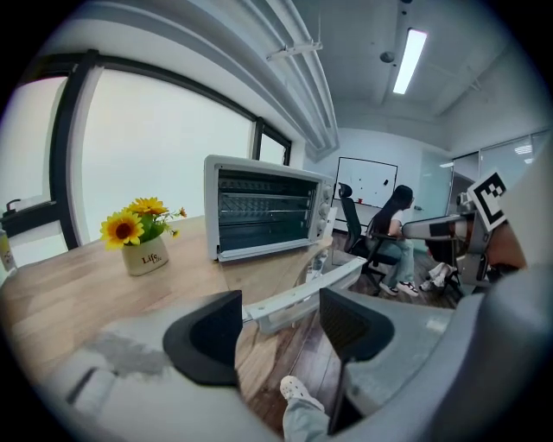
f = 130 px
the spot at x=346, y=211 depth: 51 in
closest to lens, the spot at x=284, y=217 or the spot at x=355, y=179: The spot at x=284, y=217
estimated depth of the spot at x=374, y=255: 43 in
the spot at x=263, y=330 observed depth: 6 in
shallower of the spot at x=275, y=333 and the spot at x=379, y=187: The spot at x=275, y=333
